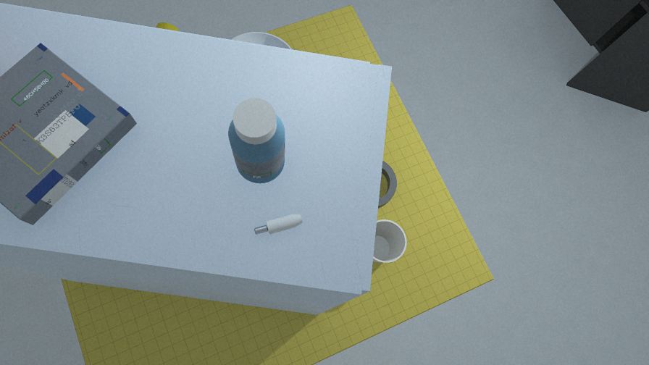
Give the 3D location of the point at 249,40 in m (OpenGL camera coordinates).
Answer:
(-0.162, 0.306, -1.029)

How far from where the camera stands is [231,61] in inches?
17.37

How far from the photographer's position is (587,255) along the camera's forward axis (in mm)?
1812

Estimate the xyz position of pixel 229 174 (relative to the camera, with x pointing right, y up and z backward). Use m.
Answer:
(-0.081, 0.007, -0.409)

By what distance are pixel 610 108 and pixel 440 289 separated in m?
1.553

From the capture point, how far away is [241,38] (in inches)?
40.03

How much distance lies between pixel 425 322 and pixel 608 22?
1.445 metres

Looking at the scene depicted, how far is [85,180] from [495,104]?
1.846m

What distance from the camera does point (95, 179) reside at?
0.398 m

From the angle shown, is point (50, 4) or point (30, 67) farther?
point (50, 4)

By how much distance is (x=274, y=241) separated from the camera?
395mm

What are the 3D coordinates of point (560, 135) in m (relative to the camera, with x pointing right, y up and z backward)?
(0.969, 0.192, -1.954)

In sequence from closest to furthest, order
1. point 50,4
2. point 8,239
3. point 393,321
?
point 8,239 → point 393,321 → point 50,4

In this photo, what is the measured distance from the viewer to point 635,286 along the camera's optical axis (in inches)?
70.51

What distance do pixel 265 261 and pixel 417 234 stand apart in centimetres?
62.3

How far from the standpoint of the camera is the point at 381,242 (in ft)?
3.114

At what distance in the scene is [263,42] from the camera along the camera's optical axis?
103.5 cm

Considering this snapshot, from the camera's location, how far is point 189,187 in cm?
40.2

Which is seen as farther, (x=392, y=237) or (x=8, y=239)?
(x=392, y=237)

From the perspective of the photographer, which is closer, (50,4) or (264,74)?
(264,74)

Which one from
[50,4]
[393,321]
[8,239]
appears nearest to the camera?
[8,239]

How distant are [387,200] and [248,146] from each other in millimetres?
643

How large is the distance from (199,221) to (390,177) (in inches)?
24.58
